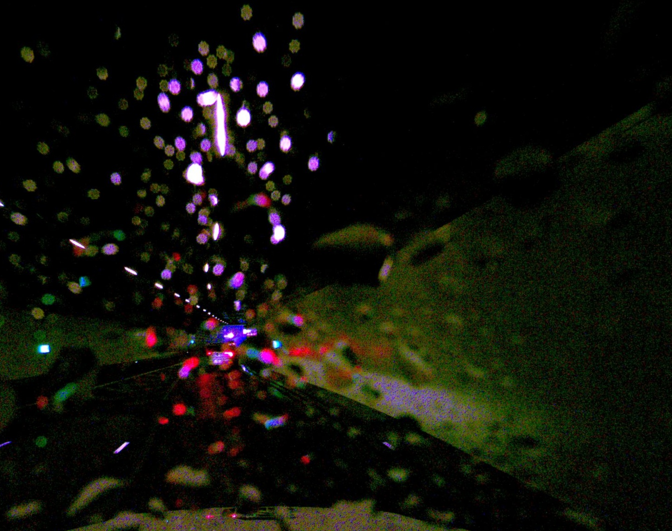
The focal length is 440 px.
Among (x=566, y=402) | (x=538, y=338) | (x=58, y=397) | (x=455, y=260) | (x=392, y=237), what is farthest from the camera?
(x=58, y=397)

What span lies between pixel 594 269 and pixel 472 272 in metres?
1.94

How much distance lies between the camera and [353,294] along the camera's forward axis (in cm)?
1087

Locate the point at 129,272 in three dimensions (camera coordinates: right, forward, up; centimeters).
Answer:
(-1010, 2051, -25)

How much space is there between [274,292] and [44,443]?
15.1 meters

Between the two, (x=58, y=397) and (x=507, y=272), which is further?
(x=58, y=397)

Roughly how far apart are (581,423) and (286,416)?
5811 millimetres

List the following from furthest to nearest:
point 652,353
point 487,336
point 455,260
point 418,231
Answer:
1. point 418,231
2. point 455,260
3. point 487,336
4. point 652,353

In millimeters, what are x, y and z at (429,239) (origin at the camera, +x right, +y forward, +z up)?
(1307, 7091, 323)

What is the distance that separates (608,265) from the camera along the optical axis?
3881 millimetres

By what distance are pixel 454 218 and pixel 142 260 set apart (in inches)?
602

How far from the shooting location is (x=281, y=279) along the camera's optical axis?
62.3ft

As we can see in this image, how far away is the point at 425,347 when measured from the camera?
7082 millimetres

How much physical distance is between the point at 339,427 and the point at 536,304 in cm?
426

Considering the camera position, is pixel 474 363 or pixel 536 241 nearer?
pixel 536 241

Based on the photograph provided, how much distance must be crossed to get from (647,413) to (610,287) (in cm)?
93

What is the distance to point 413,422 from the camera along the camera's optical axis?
7.42m

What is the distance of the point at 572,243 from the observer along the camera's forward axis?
4.23 m

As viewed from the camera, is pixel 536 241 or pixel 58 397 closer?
pixel 536 241

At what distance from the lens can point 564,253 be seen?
431 cm

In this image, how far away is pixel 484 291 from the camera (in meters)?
5.61

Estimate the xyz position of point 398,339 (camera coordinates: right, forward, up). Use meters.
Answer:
(1.06, 8.21, -1.34)

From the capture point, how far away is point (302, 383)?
49.1 feet
